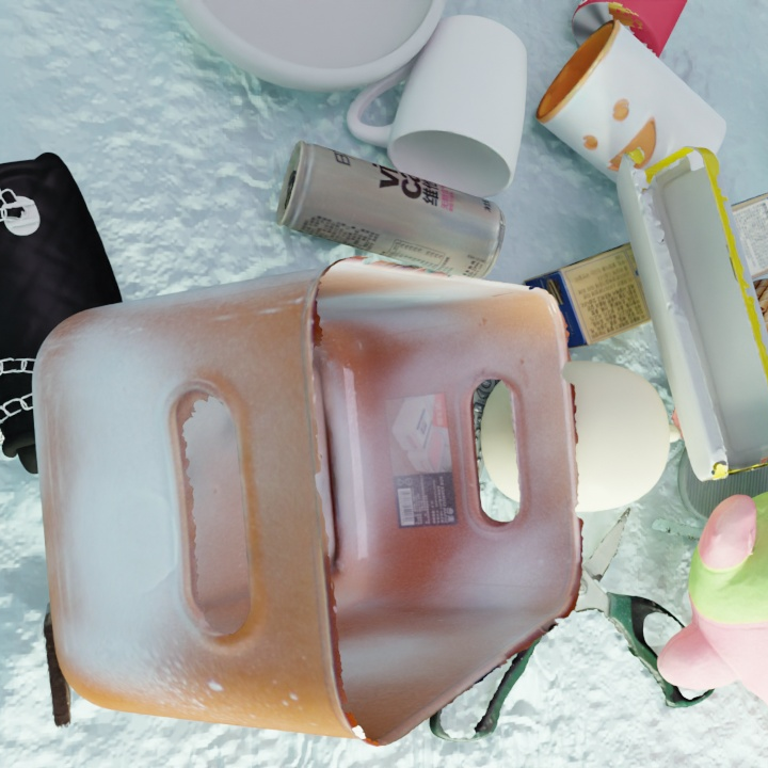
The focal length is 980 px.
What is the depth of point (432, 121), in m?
0.588
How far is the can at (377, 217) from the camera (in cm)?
61.2
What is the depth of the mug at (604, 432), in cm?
62.1
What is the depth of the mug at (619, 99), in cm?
67.3
